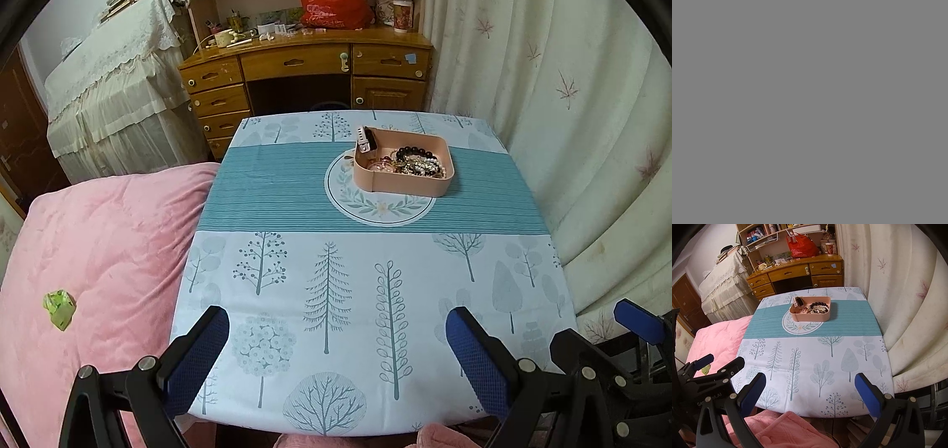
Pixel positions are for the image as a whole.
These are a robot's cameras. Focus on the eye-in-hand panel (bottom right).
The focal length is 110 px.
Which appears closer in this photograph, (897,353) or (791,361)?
(897,353)

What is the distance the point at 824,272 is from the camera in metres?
0.929

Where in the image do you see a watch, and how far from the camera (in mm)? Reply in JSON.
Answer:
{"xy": [799, 302], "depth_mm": 498}

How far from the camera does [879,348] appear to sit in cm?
32.9

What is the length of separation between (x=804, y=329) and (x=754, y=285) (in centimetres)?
119.5

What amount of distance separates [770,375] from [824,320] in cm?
30.5

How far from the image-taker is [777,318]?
1.667ft

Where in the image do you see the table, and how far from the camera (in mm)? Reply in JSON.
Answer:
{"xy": [844, 348], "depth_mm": 357}

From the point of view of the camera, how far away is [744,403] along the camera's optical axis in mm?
60

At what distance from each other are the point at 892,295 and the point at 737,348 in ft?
3.068

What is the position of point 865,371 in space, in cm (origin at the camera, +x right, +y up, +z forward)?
(17.7, -9.4, 29.9)

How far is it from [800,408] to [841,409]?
0.413 ft

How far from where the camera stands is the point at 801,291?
609 mm

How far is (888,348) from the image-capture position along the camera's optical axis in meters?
0.317

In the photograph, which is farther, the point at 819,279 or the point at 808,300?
the point at 819,279

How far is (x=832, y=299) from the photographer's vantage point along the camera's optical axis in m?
0.514

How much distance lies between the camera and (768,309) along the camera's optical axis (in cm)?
57.0

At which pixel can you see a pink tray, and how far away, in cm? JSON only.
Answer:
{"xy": [810, 318], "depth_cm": 43.4}

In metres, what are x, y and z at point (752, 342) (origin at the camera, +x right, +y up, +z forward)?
(-0.279, 0.003, 0.457)

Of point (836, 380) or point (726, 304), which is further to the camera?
point (726, 304)
